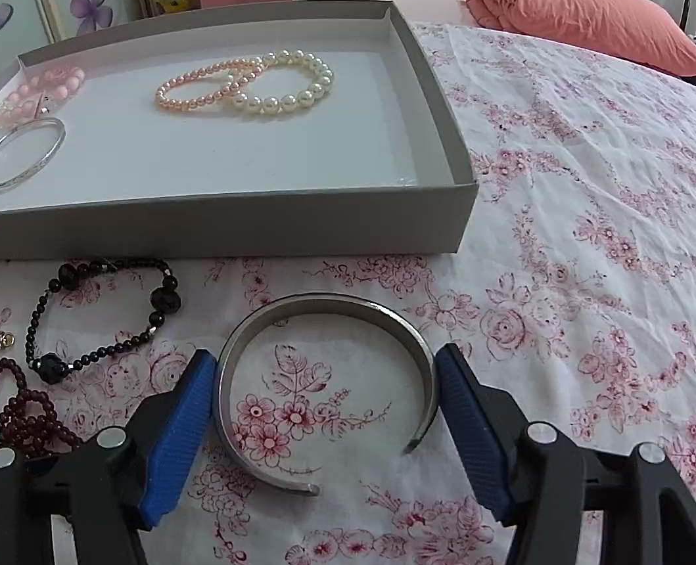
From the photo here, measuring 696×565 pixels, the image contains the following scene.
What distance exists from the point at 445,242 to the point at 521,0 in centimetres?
100.5

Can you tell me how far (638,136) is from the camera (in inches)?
8.34

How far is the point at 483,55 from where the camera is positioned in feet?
0.86

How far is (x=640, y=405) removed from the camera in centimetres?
11.6

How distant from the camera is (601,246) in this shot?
157 mm

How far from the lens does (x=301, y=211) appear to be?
0.413ft

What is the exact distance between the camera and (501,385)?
12.3 centimetres

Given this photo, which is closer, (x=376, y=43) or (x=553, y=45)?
(x=376, y=43)

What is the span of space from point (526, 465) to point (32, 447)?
0.14 m

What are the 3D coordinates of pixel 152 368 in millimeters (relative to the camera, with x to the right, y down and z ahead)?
(-64, 30, 122)

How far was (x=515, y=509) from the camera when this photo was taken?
0.210ft

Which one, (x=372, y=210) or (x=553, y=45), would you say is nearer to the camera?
(x=372, y=210)

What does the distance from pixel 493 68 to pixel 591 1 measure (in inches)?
37.55

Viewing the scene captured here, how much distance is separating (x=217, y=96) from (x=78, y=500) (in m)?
0.21

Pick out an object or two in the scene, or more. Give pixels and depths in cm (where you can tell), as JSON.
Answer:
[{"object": "tray", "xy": [196, 226], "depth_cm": 12.9}, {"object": "black bead bracelet", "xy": [163, 299]}, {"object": "wide silver open cuff", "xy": [321, 301], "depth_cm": 13.4}, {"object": "orange pillow", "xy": [583, 10], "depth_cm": 74.8}]

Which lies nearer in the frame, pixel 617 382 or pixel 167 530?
pixel 167 530

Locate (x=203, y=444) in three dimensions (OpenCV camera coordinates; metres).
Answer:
(-0.043, 0.050, 0.110)

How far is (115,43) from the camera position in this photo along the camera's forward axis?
24.0cm
